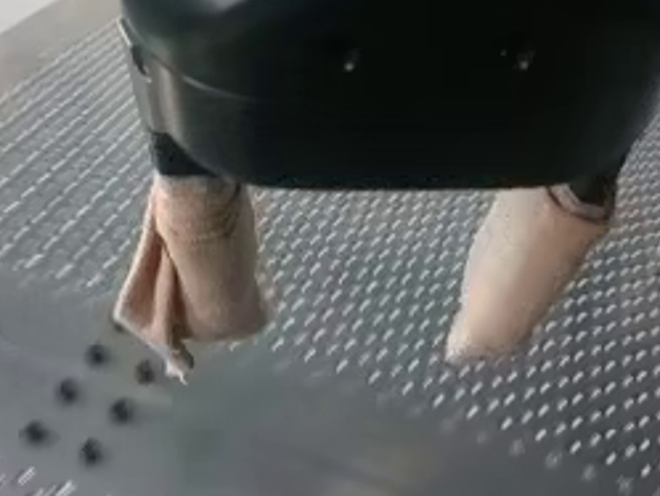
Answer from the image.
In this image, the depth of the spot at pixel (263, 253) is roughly 54 centimeters.
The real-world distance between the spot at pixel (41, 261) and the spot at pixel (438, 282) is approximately 26 centimeters.
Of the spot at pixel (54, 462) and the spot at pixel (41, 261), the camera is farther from the spot at pixel (41, 261).
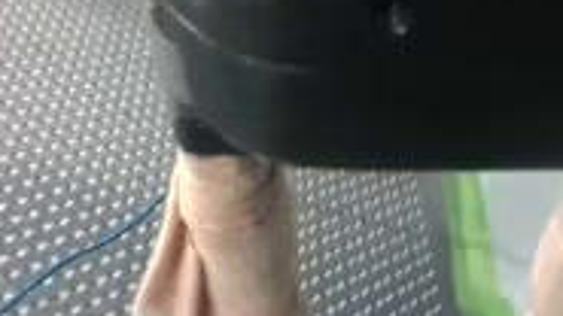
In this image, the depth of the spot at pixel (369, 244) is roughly 73 centimeters.
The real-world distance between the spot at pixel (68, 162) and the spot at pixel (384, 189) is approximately 27 centimeters.
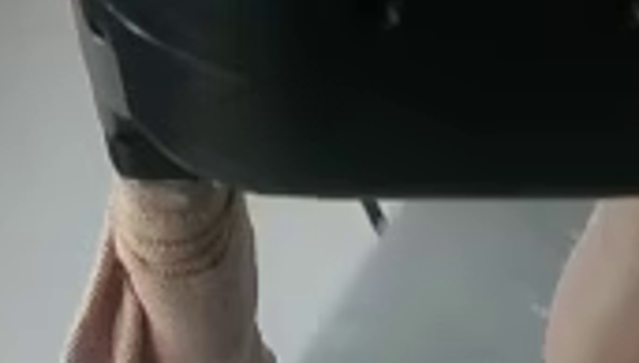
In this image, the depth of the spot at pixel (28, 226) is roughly 130 centimeters.
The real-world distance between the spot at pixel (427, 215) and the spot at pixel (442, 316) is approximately 3 centimeters.
